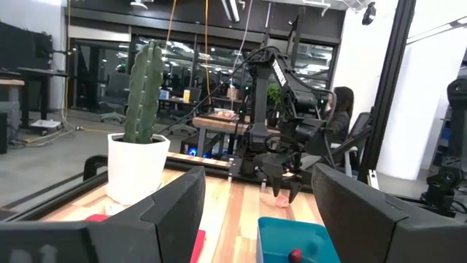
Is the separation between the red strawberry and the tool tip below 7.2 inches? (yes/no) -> No
